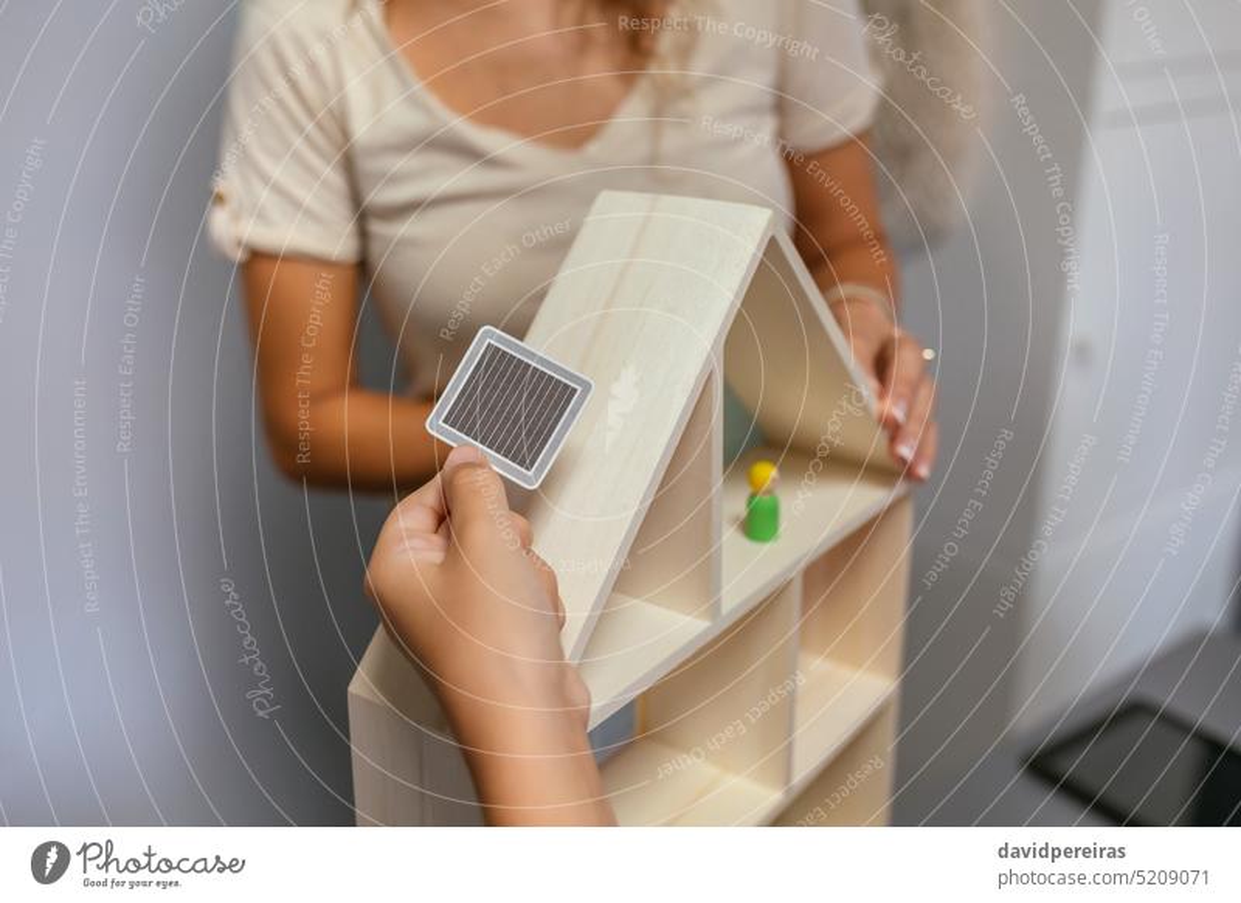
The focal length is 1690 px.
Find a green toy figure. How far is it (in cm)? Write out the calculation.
Location: (762, 503)
Opposite edges: (762, 542), (763, 461)
Apparent size = √((763 − 762)² + (542 − 461)²) = 81 px
Real size ≈ 5.0 cm
Depth = focal length × real size / apparent size = 1690 × 5.0 / 81 = 104.3 cm
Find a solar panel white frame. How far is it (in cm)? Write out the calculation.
Location: (532, 360)
Opposite edges: (456, 368), (563, 444)
Apparent size = √((563 − 456)² + (444 − 368)²) = 131 px
Real size ≈ 7.2 cm
Depth = focal length × real size / apparent size = 1690 × 7.2 / 131 = 92.9 cm
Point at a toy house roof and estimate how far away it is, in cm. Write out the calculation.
Location: (666, 425)
Opposite edges: (642, 686), (722, 202)
Apparent size = √((722 − 642)² + (686 − 202)²) = 491 px
Real size ≈ 28.1 cm
Depth = focal length × real size / apparent size = 1690 × 28.1 / 491 = 96.7 cm
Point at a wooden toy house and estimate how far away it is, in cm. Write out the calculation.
Location: (680, 551)
Opposite edges: (656, 821), (740, 207)
Apparent size = √((740 − 656)² + (821 − 207)²) = 620 px
Real size ≈ 36.5 cm
Depth = focal length × real size / apparent size = 1690 × 36.5 / 620 = 99.5 cm
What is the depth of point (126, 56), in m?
0.926
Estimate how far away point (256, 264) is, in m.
0.953
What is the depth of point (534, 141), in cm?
100.5
